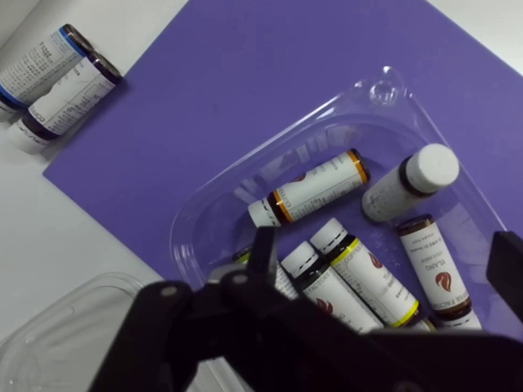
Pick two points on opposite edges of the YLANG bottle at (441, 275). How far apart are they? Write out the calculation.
Real size ≈ 2.4 cm
Edges: (421, 285), (457, 268)
Size in pixels = √((457 − 421)² + (285 − 268)²) = 40 px
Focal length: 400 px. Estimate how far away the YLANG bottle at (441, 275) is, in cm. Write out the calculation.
Depth = focal length × real size ÷ size in pixels = 400 × 2.4 ÷ 40 = 24.0 cm
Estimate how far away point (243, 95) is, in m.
0.274
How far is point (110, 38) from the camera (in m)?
0.277
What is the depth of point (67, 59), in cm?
25.8
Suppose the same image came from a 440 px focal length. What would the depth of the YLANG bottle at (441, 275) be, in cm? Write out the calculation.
Depth = focal length × real size ÷ size in pixels = 440 × 2.4 ÷ 40 = 26.4 cm
